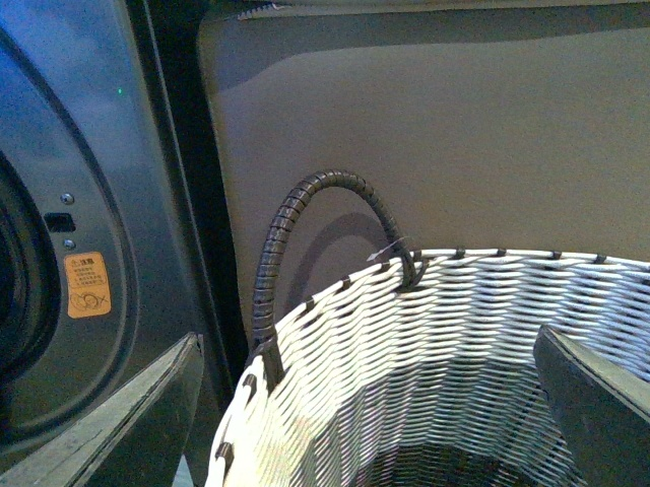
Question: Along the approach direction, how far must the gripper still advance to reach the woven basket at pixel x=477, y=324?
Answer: Approximately 0.191 m.

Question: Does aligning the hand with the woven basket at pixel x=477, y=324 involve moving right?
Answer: Yep

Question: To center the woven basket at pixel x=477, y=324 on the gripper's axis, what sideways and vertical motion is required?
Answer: Right 0.122 m, down 0.159 m.

